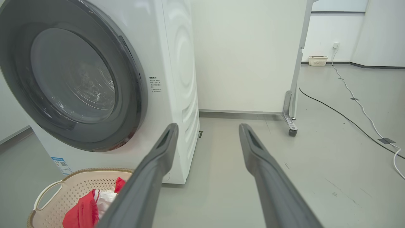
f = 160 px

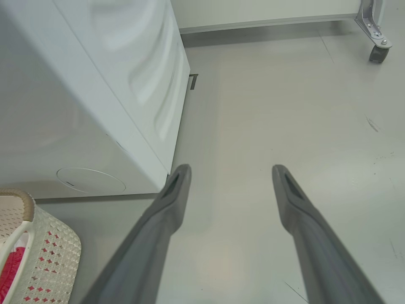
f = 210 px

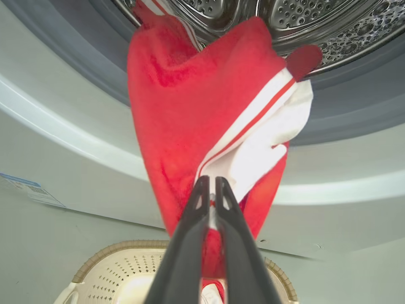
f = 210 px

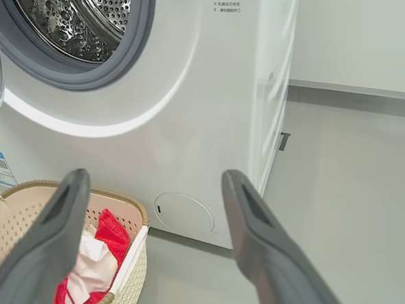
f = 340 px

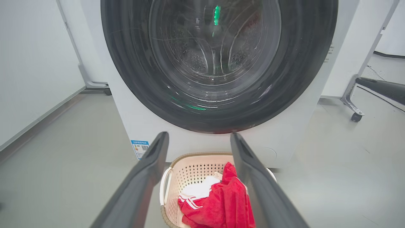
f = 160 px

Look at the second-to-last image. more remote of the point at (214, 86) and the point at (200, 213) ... point at (200, 213)
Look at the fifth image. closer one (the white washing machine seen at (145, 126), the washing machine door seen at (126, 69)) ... washing machine door
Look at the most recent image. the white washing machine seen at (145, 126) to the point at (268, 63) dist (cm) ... 40
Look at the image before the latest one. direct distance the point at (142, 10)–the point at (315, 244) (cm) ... 48
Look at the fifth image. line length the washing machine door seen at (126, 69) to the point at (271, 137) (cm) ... 45
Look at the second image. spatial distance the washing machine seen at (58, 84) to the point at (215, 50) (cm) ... 64
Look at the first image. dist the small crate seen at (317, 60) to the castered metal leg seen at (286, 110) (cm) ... 220
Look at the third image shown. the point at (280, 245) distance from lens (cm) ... 33
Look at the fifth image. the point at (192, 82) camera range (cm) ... 44
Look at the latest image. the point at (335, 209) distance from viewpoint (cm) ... 46
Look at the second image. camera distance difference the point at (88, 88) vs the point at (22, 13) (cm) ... 7
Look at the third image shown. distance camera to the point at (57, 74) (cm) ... 15
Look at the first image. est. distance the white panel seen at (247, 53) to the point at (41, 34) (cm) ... 85
